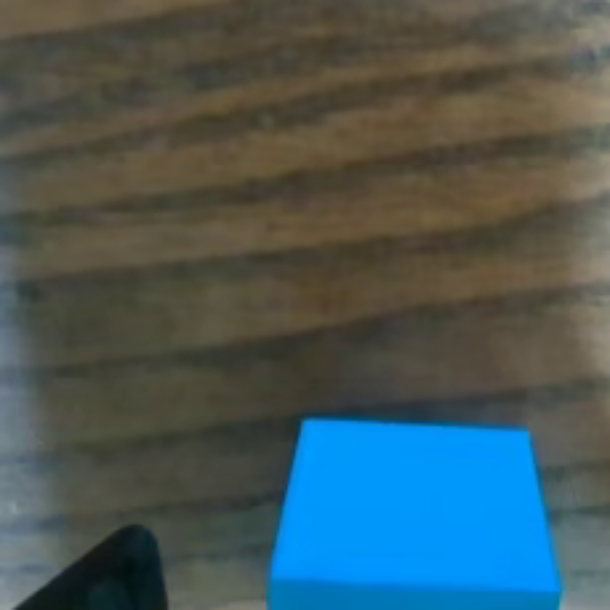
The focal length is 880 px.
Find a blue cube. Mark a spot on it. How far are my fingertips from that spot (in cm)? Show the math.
Where the fingertips would meet: pixel (398, 581), depth ≈ 9.9 cm
Blue cube: pixel (419, 592), depth ≈ 7.5 cm
Ahead = object depth − fingertip depth = 7.5 − 9.9 = -2.4 cm
Right of the fingertips ≈ 0.2 cm
Down from the fingertips ≈ -0.6 cm
Distance = √(ahead² + right² + down²) = √((-2.4)² + 0.2² + (-0.6)²) = 2.5 cm
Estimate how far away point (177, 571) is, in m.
0.106
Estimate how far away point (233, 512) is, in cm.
10.2
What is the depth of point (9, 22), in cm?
8.0
